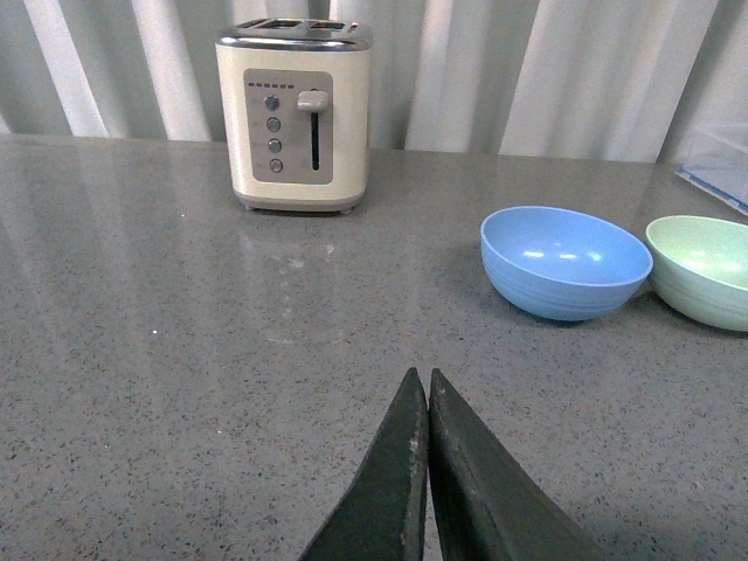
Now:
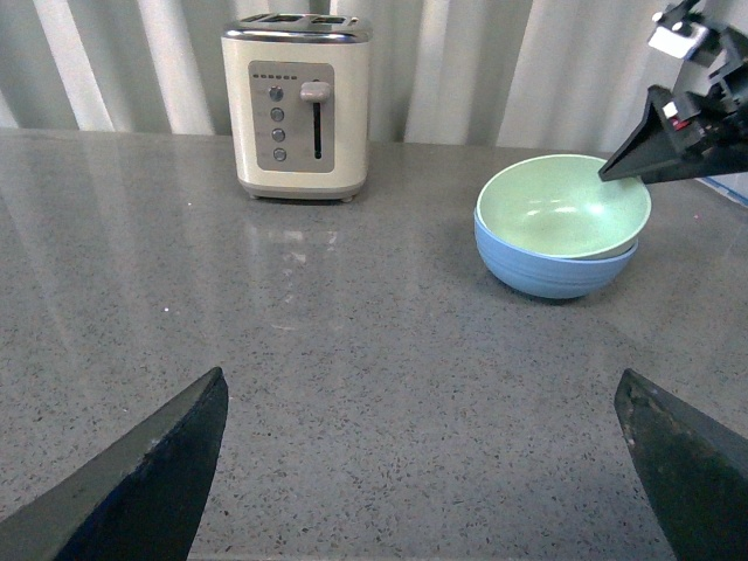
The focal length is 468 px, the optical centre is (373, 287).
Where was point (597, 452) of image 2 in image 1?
[611, 496]
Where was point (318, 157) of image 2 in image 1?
[316, 168]
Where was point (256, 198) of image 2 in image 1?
[252, 209]
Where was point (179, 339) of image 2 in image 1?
[167, 365]
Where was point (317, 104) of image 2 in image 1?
[315, 114]
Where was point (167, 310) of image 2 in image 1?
[156, 332]
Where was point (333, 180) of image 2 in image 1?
[331, 192]
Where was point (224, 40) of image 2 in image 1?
[219, 47]
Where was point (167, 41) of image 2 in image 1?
[162, 45]
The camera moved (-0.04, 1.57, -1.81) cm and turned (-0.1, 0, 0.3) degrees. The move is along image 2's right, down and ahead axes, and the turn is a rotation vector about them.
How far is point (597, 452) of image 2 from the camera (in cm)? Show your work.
In image 1: (611, 496)
Lens distortion: small
Without the rotation = (611, 496) rotated by (0.1, 0, -0.3) degrees = (612, 494)
Shift in y = 494 - 452 = 42 px
Pixels from centre = 494 - 287 = 207 px
Depth = (focal length * move down - pixels from centre * move ahead) / shift = (468 * 1.57 - 207 * (-1.81)) / 42 = (734.76 - (-374.67)) / 42 = 1109.43 / 42 = 26.4 cm
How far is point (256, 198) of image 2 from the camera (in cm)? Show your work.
In image 1: (252, 209)
Lens distortion: small
Without the rotation = (252, 209) rotated by (0.1, 0, -0.3) degrees = (252, 209)
Shift in y = 209 - 198 = 11 px
Pixels from centre = 209 - 287 = -78 px
Depth = (focal length * move down - pixels from centre * move ahead) / shift = (468 * 1.57 - (-78) * (-1.81)) / 11 = (734.76 - 141.18) / 11 = 593.58 / 11 = 54.0 cm
